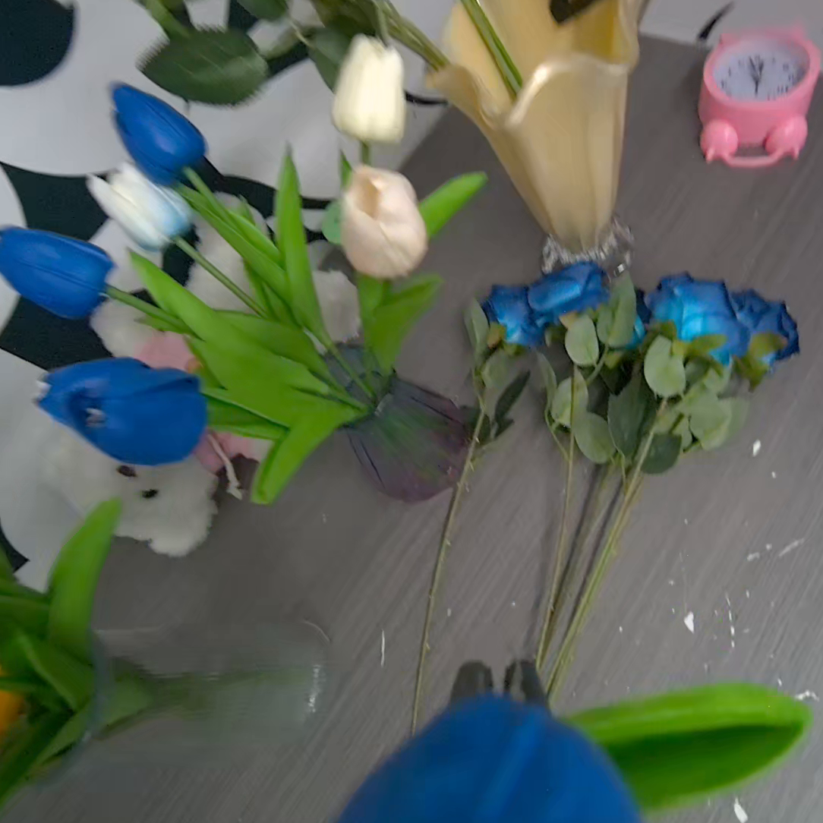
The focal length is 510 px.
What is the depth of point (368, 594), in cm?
43.9
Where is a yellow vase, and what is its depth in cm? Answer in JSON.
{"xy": [557, 132], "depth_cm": 32.1}
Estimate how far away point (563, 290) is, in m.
0.413
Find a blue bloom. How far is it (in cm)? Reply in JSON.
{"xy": [56, 268], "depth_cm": 21.9}
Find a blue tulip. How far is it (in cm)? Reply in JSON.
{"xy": [137, 408], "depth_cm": 17.6}
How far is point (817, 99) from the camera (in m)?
0.512
